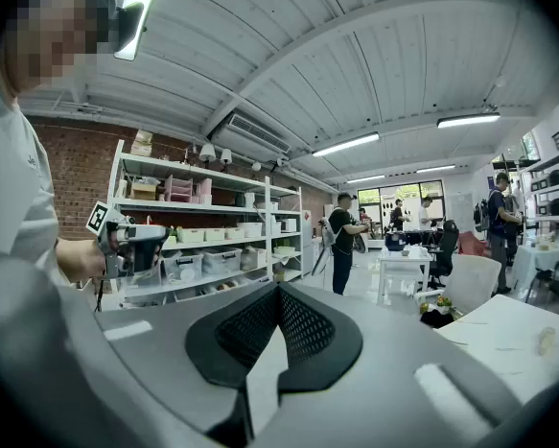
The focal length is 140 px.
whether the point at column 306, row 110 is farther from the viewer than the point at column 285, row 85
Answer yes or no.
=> yes
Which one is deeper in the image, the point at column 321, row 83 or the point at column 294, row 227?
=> the point at column 294, row 227
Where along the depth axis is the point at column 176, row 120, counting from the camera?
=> 5.7 feet
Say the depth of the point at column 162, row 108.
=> 4.6 feet
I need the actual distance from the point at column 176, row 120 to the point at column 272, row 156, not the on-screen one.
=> 6.3 feet
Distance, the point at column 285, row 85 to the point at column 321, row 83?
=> 1.5 feet
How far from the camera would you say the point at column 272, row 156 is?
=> 9.2 feet
